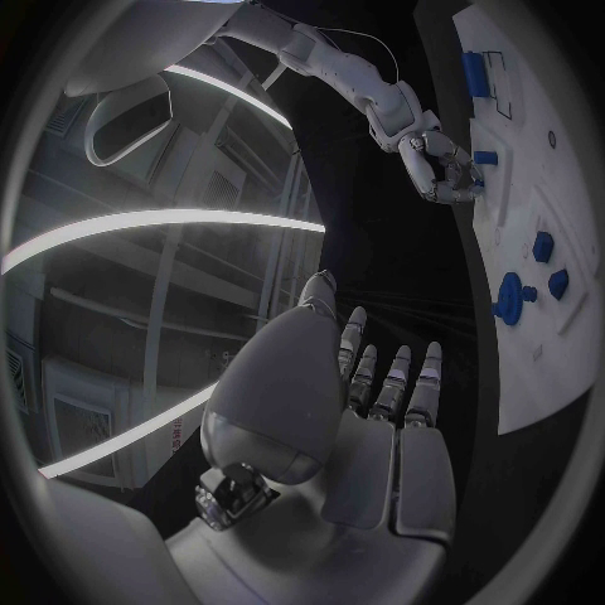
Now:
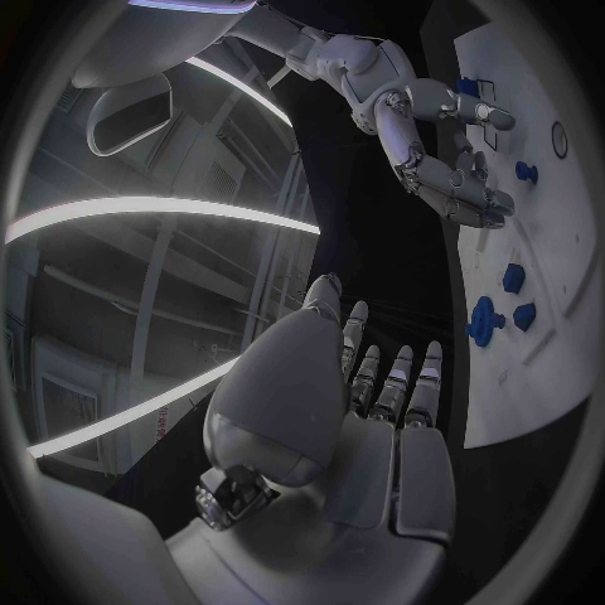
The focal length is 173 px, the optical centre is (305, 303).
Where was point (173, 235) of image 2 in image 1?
[178, 246]
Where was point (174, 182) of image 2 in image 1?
[176, 194]
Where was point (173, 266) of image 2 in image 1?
[180, 278]
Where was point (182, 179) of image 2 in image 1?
[183, 191]
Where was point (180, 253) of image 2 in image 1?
[187, 264]
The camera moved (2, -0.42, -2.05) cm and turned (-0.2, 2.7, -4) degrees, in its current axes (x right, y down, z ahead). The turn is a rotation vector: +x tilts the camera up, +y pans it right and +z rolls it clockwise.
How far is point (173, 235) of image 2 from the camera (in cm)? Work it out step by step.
Match in image 1: (178, 246)
Lens distortion: too large to triangulate
Depth ≈ 197.2 cm
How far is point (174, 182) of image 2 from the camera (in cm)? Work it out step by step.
Match in image 1: (176, 194)
Lens distortion: too large to triangulate
Depth ≈ 196.1 cm
